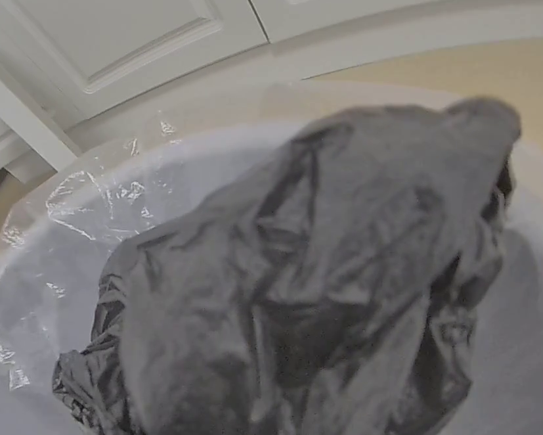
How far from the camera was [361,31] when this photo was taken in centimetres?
50.4

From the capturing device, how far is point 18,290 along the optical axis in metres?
0.11

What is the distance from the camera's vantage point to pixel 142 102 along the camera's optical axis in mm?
625

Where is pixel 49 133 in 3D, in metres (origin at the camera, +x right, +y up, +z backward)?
(-0.212, 0.092, -0.290)

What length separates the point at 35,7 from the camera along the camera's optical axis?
44.4 cm

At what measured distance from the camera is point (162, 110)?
0.64 m

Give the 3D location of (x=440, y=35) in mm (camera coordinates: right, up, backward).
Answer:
(264, 273, -491)

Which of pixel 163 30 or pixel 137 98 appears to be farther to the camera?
pixel 137 98

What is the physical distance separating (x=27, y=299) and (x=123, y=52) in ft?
1.79

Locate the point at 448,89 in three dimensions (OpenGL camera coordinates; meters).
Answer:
(0.241, 0.172, -0.450)

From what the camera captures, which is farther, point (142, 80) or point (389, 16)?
point (142, 80)

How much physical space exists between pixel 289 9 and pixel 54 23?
383mm

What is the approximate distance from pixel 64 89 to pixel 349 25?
0.52 metres

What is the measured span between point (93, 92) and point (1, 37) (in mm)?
209

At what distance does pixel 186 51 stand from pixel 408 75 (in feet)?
1.12

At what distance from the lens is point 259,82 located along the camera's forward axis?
23.11 inches

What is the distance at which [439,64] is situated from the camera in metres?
0.49

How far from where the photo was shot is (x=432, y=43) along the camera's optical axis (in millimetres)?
504

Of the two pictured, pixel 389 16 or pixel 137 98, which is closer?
pixel 389 16

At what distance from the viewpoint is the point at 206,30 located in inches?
19.96

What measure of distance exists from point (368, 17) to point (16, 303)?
21.90 inches
